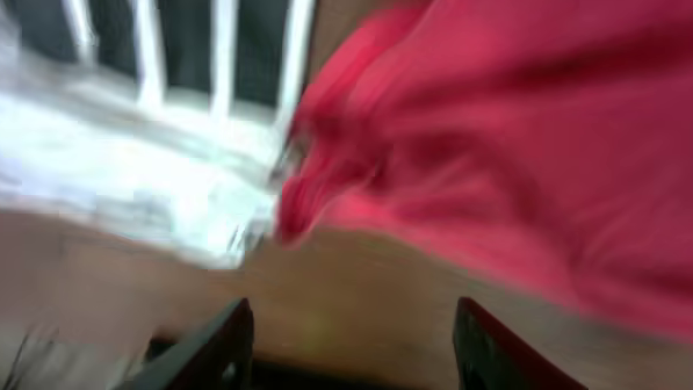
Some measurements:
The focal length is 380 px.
horizontal and vertical fingertip correction for the red hem seen at <542, 146>: Right by 0.091 m, up by 0.008 m.
remaining stroke from the fingertips to the red hem seen at <542, 146>: 0.100 m.
